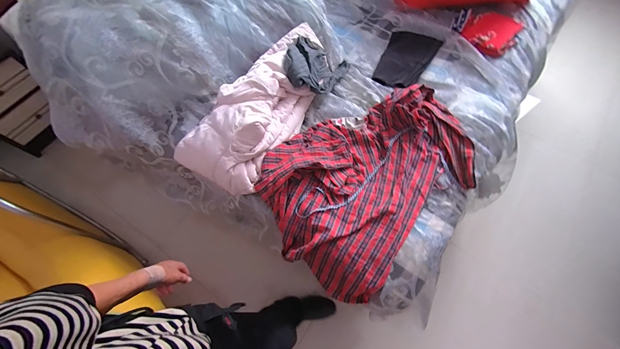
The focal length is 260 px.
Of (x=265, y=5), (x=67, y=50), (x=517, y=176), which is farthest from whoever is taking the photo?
(x=517, y=176)

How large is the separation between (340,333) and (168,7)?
1.35 metres

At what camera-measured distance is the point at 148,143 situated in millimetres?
875

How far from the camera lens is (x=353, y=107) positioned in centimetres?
90.0

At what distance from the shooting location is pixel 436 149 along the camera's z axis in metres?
0.79

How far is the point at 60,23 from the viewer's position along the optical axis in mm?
741

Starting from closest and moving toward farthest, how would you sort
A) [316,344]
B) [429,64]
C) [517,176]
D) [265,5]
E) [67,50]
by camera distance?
[67,50]
[265,5]
[429,64]
[316,344]
[517,176]

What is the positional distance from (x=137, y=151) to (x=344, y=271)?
79.1 cm

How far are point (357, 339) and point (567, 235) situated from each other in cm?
100.8

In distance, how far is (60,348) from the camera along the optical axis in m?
0.20

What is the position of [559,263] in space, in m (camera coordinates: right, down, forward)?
(1.042, 0.372, 1.099)

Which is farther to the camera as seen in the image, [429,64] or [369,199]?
[429,64]

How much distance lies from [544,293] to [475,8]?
1.18m

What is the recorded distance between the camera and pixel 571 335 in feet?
3.30

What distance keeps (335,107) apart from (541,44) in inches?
33.93

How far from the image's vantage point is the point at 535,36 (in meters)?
1.01

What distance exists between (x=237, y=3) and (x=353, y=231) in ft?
2.65

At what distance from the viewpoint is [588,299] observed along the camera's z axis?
1.02 meters

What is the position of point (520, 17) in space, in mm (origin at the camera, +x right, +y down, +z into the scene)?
(807, -603, 1010)

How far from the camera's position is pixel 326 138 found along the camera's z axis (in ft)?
2.69

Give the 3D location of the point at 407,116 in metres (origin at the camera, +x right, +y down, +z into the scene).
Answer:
(0.295, -0.174, 0.794)

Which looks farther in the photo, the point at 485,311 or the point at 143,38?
the point at 485,311

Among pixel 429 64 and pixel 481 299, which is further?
pixel 481 299
